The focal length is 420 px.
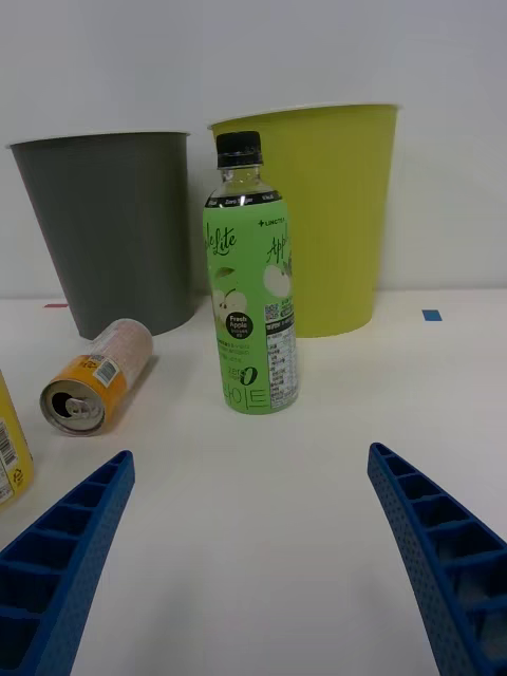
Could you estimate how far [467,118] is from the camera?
495 mm

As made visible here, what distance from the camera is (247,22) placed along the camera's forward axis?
0.490 metres

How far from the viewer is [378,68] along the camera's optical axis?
0.487 metres

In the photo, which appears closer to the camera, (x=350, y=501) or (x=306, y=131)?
(x=350, y=501)

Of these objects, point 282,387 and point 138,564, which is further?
point 282,387

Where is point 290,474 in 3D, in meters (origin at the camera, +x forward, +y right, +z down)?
(0.271, 0.025, 0.089)

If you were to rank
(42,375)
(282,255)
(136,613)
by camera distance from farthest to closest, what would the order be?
(42,375), (282,255), (136,613)

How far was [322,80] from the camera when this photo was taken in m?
0.502

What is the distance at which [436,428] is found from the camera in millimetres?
302

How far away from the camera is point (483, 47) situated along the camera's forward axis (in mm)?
463

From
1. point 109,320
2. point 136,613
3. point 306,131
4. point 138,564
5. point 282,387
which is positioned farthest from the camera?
point 109,320

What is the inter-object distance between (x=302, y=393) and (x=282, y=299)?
100 mm

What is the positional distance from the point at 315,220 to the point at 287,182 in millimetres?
45

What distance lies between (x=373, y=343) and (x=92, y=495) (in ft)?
1.198

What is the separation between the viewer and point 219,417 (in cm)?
33.9

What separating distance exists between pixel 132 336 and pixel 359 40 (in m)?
0.429

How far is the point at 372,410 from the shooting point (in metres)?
0.330

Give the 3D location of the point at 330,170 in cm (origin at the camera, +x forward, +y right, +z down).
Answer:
(38.4, 7.3, -15.7)

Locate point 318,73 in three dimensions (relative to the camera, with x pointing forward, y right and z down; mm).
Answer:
(499, 81, -323)

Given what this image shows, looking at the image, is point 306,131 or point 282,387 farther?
point 306,131

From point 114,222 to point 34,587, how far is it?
402 millimetres

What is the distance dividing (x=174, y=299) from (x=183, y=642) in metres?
0.390

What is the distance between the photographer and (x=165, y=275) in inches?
19.51
